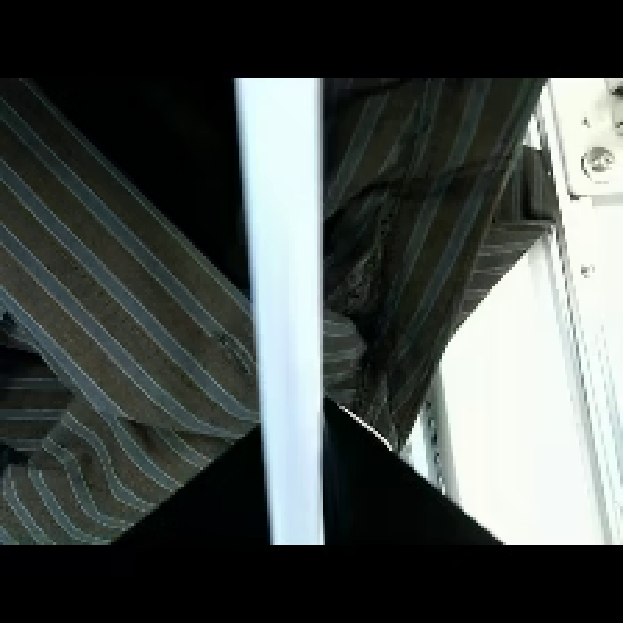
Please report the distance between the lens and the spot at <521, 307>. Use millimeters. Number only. 345
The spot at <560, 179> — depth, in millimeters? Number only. 343
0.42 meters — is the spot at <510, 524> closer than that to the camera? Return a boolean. true
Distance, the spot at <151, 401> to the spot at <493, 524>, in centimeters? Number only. 21.3
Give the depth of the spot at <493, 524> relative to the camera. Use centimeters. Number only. 32.8
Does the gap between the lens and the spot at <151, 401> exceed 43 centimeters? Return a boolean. false
